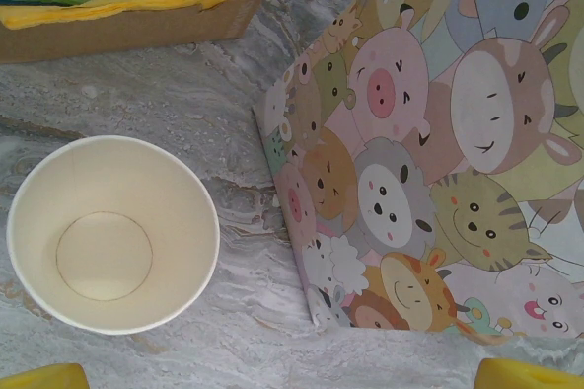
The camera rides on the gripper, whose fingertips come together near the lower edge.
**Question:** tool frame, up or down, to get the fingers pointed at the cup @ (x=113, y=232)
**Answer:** The gripper should go down.

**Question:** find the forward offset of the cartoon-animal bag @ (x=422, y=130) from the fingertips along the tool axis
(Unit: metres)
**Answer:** Roughly 0.14 m ahead of the tips.

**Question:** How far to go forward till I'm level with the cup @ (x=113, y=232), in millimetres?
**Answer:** Around 172 mm to go.

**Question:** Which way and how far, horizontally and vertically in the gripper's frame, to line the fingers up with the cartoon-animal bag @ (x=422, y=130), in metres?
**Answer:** It's 0.07 m right and 0.04 m up.

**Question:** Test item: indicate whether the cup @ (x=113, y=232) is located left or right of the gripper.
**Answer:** The answer is left.

